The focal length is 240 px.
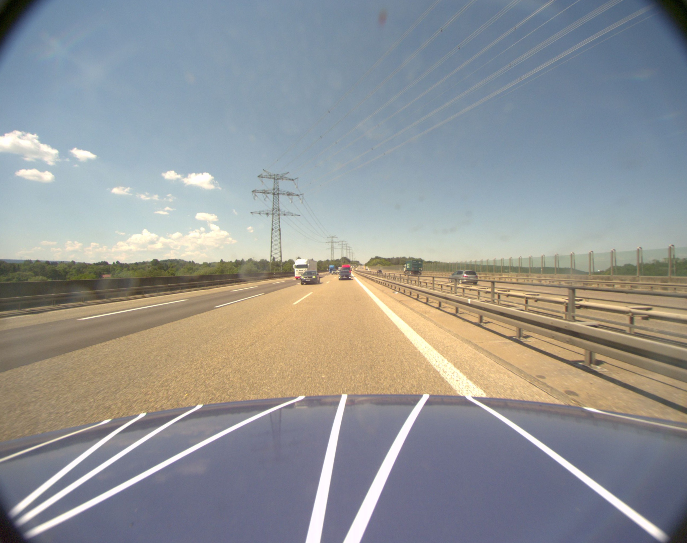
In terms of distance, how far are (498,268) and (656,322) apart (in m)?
41.2

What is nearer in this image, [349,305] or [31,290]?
[349,305]

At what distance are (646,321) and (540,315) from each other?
447 centimetres

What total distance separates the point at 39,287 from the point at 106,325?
8472 mm

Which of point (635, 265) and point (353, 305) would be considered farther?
point (635, 265)

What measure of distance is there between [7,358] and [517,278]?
41913 mm

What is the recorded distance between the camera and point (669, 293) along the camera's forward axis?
59.5ft

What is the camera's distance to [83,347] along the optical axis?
5.94 meters

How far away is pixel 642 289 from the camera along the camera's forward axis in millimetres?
20227

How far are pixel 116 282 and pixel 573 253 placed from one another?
139ft

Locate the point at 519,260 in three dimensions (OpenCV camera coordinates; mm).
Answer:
(25142, -1937, 34653)

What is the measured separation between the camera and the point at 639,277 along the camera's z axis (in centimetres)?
2052

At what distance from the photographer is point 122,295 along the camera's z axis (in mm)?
17082

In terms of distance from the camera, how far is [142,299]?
657 inches

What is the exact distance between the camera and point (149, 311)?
38.0ft

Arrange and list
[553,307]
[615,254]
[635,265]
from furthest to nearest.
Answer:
[615,254] → [635,265] → [553,307]

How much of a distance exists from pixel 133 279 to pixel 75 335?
1333 cm

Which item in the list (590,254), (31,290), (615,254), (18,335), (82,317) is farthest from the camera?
(590,254)

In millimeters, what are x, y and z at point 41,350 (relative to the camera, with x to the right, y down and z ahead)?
(-7323, 1844, 5821)

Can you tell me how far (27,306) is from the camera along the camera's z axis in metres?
12.0

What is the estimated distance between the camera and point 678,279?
18.0 metres

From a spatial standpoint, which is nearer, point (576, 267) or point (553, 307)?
point (553, 307)

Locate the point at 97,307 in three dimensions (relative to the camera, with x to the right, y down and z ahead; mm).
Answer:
(-13681, 1844, 13325)
